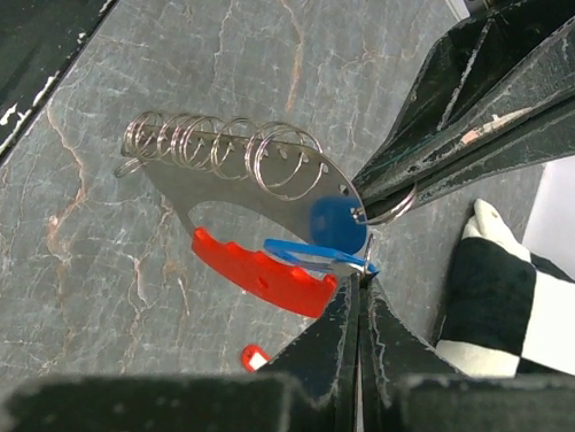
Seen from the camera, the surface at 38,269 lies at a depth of 36.5 cm.
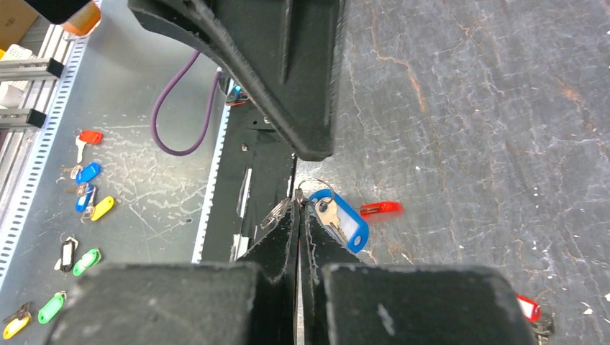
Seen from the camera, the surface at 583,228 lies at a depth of 33.3 cm.
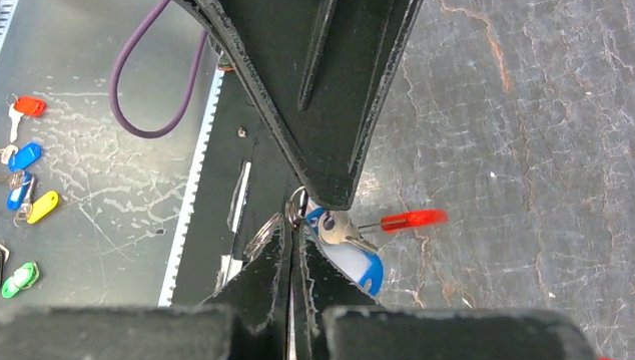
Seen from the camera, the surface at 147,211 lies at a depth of 44.9 cm.
